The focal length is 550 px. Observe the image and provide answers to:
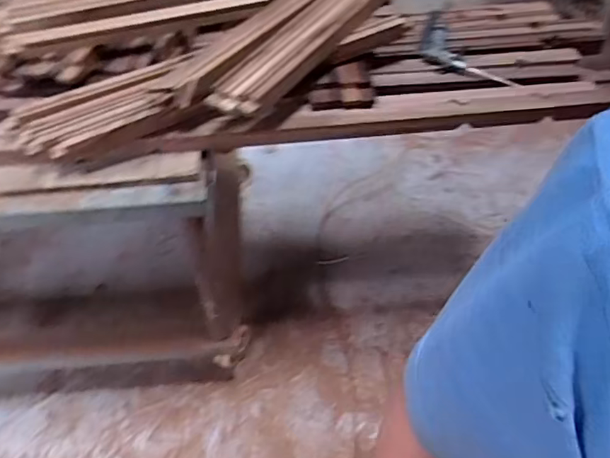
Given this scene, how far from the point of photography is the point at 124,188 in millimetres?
960

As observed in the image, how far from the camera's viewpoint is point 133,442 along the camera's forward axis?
4.610 ft

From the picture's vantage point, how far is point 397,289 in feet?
5.448

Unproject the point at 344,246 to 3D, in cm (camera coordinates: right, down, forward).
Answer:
(12.9, 5.7, 178.4)

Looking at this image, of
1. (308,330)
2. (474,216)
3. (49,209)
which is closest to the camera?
(49,209)

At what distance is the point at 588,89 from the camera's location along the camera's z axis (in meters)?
0.983

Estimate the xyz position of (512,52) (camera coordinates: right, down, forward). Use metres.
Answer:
(0.404, -0.344, 1.081)

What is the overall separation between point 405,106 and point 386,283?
0.791 m

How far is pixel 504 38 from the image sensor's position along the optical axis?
3.641 ft

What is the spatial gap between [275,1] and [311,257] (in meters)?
0.873

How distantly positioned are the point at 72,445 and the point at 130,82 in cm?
96.3

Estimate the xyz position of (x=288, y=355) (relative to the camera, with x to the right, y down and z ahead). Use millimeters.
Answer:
(-47, 355, 1555)

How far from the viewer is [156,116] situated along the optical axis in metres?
0.951

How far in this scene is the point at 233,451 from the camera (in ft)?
4.519

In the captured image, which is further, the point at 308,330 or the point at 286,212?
the point at 286,212

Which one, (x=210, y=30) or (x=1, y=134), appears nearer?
(x=1, y=134)

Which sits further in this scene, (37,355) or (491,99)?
(37,355)

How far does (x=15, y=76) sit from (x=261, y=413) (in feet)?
3.196

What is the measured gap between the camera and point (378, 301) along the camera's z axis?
1636 millimetres

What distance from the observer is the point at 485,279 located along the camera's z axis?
265mm

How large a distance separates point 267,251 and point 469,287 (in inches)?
59.03

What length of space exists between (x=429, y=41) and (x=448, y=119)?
0.743ft

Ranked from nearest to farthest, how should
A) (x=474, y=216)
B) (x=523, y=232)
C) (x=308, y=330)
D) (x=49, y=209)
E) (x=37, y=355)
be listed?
1. (x=523, y=232)
2. (x=49, y=209)
3. (x=37, y=355)
4. (x=308, y=330)
5. (x=474, y=216)
